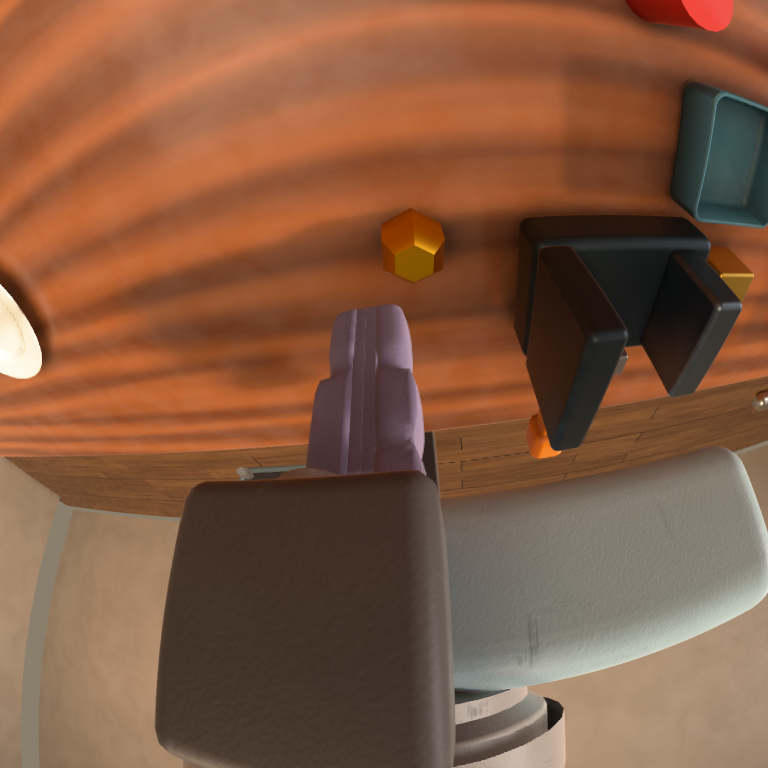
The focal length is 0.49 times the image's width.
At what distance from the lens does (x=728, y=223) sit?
0.157 metres

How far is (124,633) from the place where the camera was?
247.1cm

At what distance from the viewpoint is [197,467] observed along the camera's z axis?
7.270 ft

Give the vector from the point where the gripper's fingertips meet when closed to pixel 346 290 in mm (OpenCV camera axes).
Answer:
(-24, -47, 139)

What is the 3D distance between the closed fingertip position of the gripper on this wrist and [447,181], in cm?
13.1

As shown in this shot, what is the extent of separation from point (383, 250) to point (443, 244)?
3.5cm

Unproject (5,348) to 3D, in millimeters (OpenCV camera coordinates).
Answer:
(-441, -41, 272)

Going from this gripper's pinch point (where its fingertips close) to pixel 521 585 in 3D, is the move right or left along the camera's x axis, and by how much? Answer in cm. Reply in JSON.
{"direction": "right", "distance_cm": 2.2}

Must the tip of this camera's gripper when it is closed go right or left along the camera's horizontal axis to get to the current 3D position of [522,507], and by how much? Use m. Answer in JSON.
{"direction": "right", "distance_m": 0.024}

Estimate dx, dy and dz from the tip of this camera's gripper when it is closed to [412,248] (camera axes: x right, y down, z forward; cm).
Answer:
(1.8, -5.6, 7.7)

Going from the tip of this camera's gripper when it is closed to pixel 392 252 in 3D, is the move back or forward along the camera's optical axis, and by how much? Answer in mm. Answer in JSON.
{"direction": "forward", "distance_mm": 81}

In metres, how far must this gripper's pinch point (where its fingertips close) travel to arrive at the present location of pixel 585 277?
0.113

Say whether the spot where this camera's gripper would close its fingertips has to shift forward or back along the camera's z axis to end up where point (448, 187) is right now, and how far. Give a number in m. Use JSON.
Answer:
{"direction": "forward", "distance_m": 0.079}

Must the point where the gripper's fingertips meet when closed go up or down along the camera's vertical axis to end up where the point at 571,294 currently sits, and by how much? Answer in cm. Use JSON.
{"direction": "up", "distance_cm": 2.2}

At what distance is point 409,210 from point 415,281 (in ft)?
0.145

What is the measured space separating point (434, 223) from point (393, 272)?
1.61 inches

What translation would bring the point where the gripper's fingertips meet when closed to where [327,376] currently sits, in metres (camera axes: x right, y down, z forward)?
(-0.047, 0.012, 0.210)

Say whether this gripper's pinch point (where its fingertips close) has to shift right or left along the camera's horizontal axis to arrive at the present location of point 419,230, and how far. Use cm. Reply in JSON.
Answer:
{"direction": "right", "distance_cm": 2.2}

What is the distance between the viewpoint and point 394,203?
0.205 m

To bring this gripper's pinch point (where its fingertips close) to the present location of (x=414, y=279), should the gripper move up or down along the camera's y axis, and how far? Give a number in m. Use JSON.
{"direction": "up", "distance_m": 0.042}
